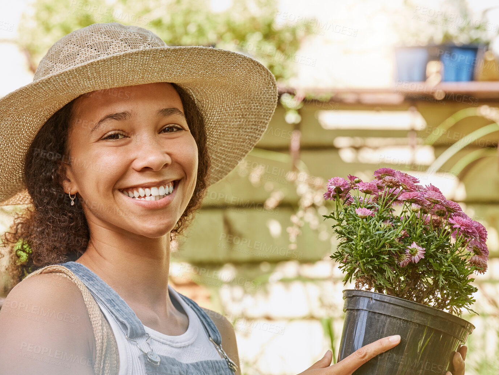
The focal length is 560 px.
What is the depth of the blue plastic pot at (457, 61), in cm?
342.4
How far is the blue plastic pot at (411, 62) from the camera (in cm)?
347.3
